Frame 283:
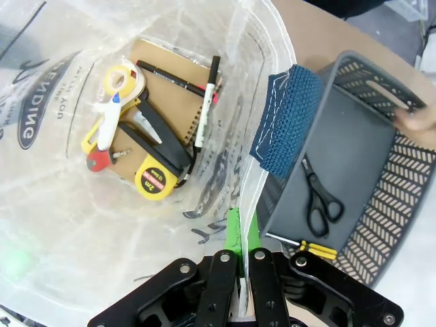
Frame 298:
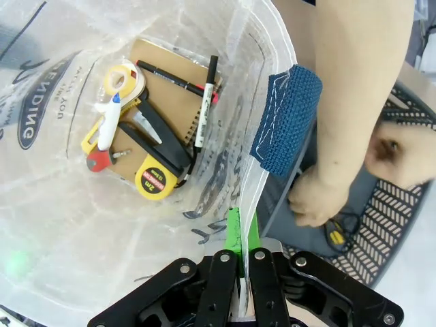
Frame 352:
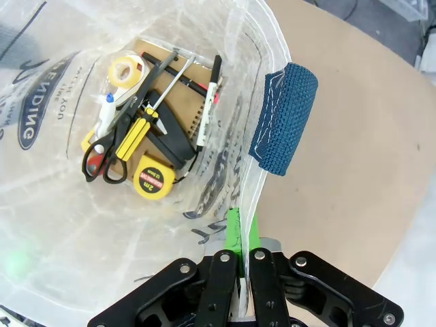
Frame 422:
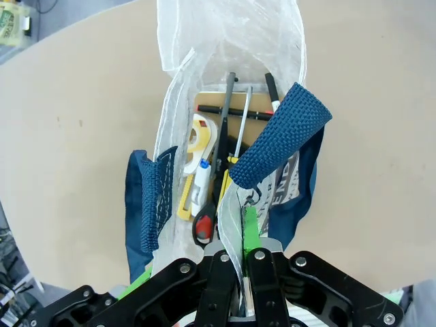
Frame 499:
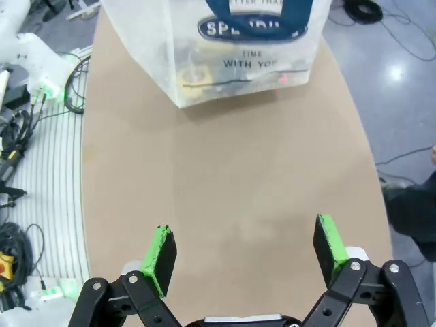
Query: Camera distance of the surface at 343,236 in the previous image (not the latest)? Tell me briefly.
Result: I'd say 31.3 centimetres.
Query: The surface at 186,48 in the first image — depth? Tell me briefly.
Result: The camera is 27.0 centimetres from the surface at 186,48 in the first image.
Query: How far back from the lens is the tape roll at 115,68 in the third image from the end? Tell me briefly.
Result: 26.1 centimetres.
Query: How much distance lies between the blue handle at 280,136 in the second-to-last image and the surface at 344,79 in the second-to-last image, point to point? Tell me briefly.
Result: I'd say 22.9 centimetres.
